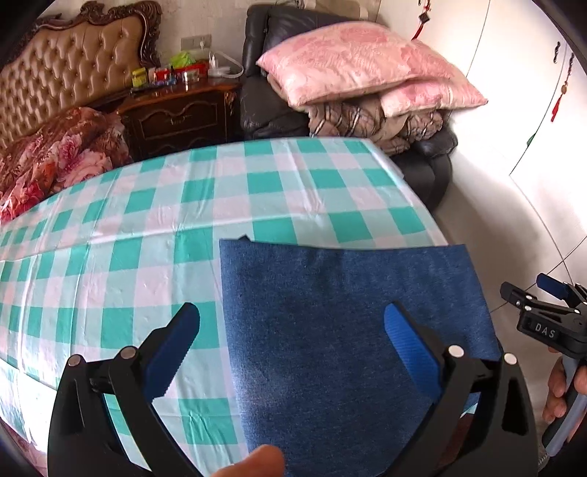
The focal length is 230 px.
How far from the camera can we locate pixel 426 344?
0.233 feet

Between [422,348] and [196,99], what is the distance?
1.060 metres

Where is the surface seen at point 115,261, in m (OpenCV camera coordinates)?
(-0.260, 0.027, 0.256)

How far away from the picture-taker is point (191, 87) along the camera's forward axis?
0.749 m

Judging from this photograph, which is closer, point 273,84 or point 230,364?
point 230,364

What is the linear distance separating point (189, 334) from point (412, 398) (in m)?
0.212

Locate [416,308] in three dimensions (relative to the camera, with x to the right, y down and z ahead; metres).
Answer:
(0.137, 0.072, 0.219)

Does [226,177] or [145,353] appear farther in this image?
[226,177]

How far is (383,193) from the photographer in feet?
1.260

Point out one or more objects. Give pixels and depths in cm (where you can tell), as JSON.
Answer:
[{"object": "checked tabletop", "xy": [147, 235], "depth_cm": 28.7}, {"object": "floral quilt", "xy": [54, 154]}, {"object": "dark wooden nightstand", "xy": [179, 114], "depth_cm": 78.0}]

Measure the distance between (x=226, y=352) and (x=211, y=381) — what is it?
3.8cm

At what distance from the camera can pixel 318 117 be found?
0.581 meters

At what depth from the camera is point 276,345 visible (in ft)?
0.627

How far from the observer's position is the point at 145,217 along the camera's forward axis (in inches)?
12.04

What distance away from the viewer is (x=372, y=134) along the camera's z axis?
669mm

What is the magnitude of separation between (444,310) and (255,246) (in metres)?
0.234

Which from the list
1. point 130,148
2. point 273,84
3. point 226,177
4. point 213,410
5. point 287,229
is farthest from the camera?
point 130,148

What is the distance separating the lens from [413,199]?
1.264ft
